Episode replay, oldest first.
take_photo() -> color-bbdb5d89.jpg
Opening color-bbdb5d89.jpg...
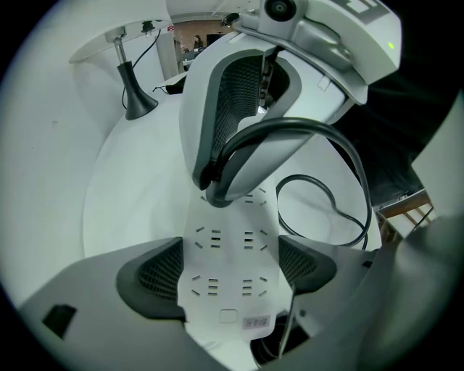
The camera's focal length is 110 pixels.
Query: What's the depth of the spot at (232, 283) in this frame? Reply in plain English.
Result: Roughly 7.8 centimeters.
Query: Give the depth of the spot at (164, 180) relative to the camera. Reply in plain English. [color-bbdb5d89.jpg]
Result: I'd say 13.6 centimeters.
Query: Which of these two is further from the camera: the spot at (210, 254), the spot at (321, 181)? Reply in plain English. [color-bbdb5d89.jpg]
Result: Probably the spot at (321, 181).
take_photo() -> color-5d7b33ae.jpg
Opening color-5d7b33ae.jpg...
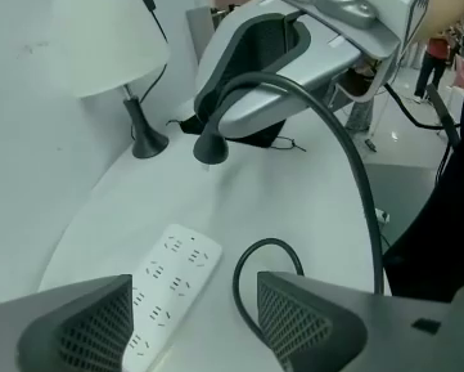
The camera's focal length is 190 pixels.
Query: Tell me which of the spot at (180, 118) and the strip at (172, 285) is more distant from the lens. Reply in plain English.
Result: The spot at (180, 118), by depth.
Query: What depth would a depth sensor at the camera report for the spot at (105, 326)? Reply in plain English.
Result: That's 5.7 centimeters.
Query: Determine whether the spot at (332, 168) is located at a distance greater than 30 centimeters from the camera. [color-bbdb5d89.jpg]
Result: No.
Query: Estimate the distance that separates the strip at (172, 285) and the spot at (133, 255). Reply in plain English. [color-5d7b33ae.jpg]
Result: Roughly 9.8 centimeters.
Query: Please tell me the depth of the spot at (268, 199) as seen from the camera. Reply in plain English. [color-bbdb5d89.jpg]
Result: It's 11.2 centimeters away.
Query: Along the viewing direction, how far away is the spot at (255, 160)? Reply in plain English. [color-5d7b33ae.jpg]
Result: Somewhere near 38.1 centimeters.
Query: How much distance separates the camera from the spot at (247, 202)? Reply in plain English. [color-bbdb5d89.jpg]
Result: It's 10.9 centimeters away.
